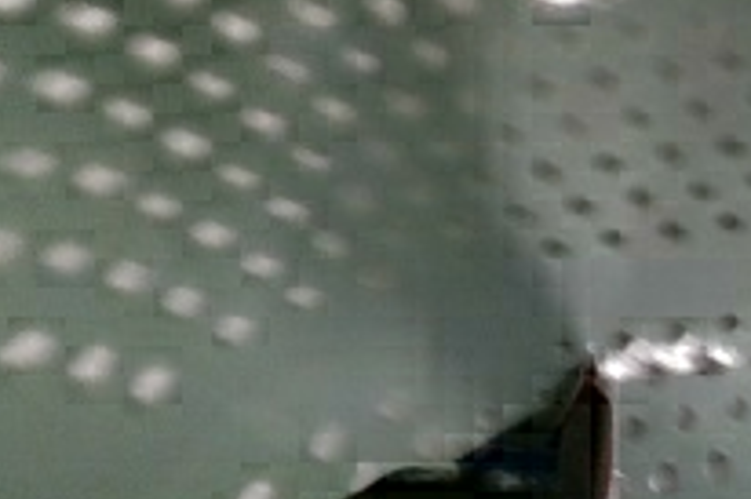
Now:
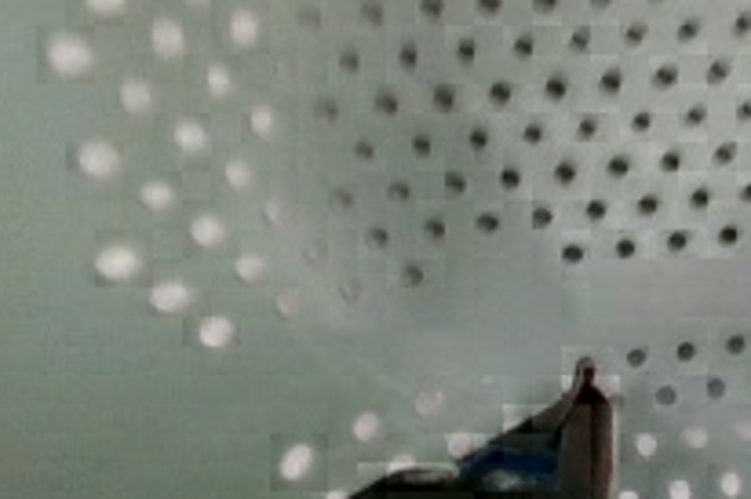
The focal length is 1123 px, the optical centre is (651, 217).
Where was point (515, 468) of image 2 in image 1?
on the gripper
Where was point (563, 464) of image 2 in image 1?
on the gripper
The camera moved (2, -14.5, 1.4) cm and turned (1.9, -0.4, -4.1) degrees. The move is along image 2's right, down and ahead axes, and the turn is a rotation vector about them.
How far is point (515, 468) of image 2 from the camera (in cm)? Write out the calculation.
In image 1: it moves with the camera, so can't triangulate
Depth by eye ~ 12.4 cm
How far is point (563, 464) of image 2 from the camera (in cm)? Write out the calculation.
In image 1: it moves with the camera, so can't triangulate
Depth by eye ~ 12.7 cm
